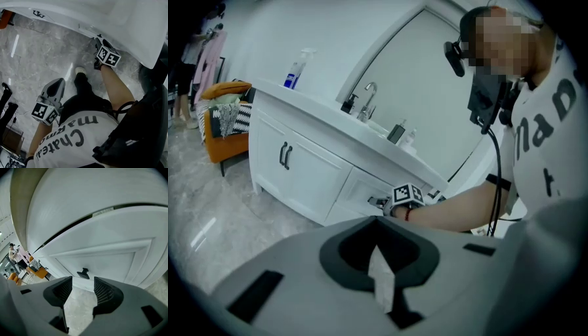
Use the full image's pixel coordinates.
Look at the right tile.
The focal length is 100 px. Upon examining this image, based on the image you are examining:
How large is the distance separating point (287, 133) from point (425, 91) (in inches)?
44.29

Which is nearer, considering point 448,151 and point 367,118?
point 367,118

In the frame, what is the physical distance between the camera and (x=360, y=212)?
1.549 ft

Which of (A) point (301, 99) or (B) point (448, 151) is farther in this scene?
(B) point (448, 151)

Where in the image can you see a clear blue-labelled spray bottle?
(292,71)

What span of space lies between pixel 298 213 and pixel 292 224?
10.5 cm

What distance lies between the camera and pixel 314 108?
0.25 m

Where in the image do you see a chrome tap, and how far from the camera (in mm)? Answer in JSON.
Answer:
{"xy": [364, 112], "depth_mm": 622}

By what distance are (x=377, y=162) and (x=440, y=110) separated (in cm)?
98.4

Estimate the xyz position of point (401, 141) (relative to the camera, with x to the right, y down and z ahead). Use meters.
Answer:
(0.185, -0.206, 0.722)

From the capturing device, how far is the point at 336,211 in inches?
18.60

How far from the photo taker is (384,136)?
701 millimetres

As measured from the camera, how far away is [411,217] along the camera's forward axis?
25.0 cm

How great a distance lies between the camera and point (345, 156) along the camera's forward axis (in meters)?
0.35

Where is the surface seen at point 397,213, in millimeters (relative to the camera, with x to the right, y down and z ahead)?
(62, 138, 283)

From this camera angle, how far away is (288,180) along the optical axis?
406 mm

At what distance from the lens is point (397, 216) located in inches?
11.01

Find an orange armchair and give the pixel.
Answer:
(215, 140)

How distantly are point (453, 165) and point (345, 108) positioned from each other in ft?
4.44

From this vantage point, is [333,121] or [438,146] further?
[438,146]
